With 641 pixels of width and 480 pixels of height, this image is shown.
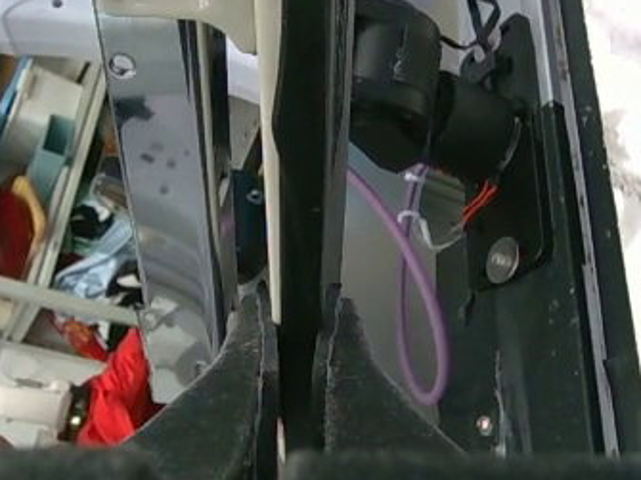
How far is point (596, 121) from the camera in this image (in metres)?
0.44

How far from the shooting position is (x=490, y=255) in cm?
48.1

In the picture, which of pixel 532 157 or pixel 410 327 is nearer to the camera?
pixel 532 157

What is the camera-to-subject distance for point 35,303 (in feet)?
6.71

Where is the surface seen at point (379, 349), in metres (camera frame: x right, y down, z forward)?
(0.046, 0.084, 0.584)

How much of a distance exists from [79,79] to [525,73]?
6.825ft

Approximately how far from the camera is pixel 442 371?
0.49 metres

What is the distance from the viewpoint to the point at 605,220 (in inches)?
16.26

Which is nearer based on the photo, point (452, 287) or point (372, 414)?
point (372, 414)

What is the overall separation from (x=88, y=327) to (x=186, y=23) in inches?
86.65

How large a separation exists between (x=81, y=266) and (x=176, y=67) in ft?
6.74

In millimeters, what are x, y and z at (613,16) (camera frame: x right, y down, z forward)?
(180, -138, 450)

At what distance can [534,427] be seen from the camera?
0.42 meters

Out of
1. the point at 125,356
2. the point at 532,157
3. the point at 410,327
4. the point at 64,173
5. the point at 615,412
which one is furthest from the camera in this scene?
the point at 64,173

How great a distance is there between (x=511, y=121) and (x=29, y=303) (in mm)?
1841

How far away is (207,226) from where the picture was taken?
0.402ft

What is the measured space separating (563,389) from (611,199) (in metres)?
0.11

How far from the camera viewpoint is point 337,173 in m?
0.11

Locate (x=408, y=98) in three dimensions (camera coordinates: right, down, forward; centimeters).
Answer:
(5.0, -8.1, 42.6)

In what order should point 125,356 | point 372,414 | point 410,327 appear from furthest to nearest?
point 125,356
point 410,327
point 372,414

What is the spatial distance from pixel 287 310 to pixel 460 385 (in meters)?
0.38

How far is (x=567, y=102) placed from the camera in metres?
0.47
